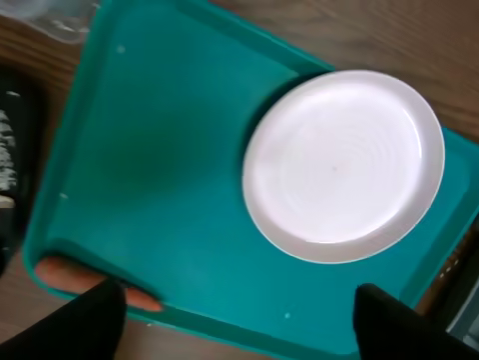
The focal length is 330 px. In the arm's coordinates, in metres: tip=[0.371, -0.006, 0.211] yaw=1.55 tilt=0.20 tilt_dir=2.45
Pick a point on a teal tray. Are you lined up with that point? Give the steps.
Teal tray: pixel (185, 73)
Going straight down, the gripper lands at: (209, 148)
Error right in the image: about -0.020 m
Error up in the image: about 0.067 m
Image right, in the arm's axes = (cos(yaw), sin(yaw)) = (cos(1.55), sin(1.55)) = (0.021, 1.000)
Image up, in the arm's axes = (-sin(yaw), cos(yaw)) = (-1.000, 0.021)
Move = error right * image right + error up * image up = -0.020 * (0.021, 1.000) + 0.067 * (-1.000, 0.021) = (-0.067, -0.019) m
New position = tip + move = (0.371, -0.006) + (-0.067, -0.019) = (0.304, -0.025) m
Distance to move = sqrt((-0.067)^2 + (-0.019)^2) = 0.070 m
Lined up (within 0.02 m)? 0.070 >= 0.02, so no
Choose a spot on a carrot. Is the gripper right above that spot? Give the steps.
Carrot: pixel (65, 275)
Going straight down, the gripper lands at: (209, 148)
Error right in the image: about -0.138 m
Error up in the image: about -0.113 m
Image right, in the arm's axes = (cos(yaw), sin(yaw)) = (cos(1.55), sin(1.55)) = (0.021, 1.000)
Image up, in the arm's axes = (-sin(yaw), cos(yaw)) = (-1.000, 0.021)
Move = error right * image right + error up * image up = -0.138 * (0.021, 1.000) + (-0.113) * (-1.000, 0.021) = (0.110, -0.140) m
New position = tip + move = (0.371, -0.006) + (0.110, -0.140) = (0.481, -0.146) m
Distance to move = sqrt(0.110^2 + (-0.140)^2) = 0.178 m
Lined up (within 0.02 m)? 0.178 >= 0.02, so no
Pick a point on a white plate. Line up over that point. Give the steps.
White plate: pixel (344, 158)
Going straight down, the gripper lands at: (209, 148)
Error right in the image: about 0.130 m
Error up in the image: about -0.011 m
Image right, in the arm's axes = (cos(yaw), sin(yaw)) = (cos(1.55), sin(1.55)) = (0.021, 1.000)
Image up, in the arm's axes = (-sin(yaw), cos(yaw)) = (-1.000, 0.021)
Move = error right * image right + error up * image up = 0.130 * (0.021, 1.000) + (-0.011) * (-1.000, 0.021) = (0.014, 0.130) m
New position = tip + move = (0.371, -0.006) + (0.014, 0.130) = (0.385, 0.124) m
Distance to move = sqrt(0.014^2 + 0.130^2) = 0.131 m
Lined up already (within 0.02 m)? 0.131 >= 0.02, so no
